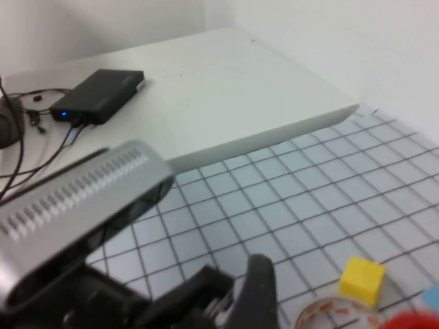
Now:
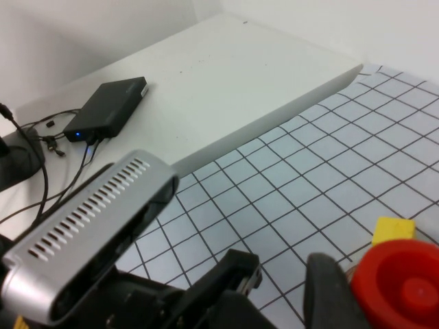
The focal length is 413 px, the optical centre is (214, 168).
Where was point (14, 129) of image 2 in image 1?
[1, 96]
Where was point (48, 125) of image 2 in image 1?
[35, 99]
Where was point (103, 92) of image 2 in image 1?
[99, 78]
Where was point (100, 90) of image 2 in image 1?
[95, 75]
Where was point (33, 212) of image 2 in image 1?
[2, 183]
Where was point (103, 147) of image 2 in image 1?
[88, 132]
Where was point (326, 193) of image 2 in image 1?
[302, 222]
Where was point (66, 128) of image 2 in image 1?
[52, 106]
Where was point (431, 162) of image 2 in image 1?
[410, 211]
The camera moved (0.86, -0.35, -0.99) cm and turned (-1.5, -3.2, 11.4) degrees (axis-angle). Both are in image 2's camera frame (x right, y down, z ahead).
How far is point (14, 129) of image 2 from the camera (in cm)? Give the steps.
Same point in image 1: (1, 96)
Lens distortion: small
With the camera's turn undone = (1, 96) rotated by (1.5, 3.2, -11.4) degrees = (18, 127)
Disparity in x = 18 - 14 = 4 px, too small to triangulate
Depth ≈ 91.8 cm
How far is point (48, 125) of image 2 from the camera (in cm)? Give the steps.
Same point in image 1: (35, 99)
Lens distortion: small
With the camera's turn undone = (35, 99) rotated by (1.5, 3.2, -11.4) degrees = (50, 123)
Disparity in x = 50 - 48 = 2 px, too small to triangulate
Depth ≈ 88.1 cm
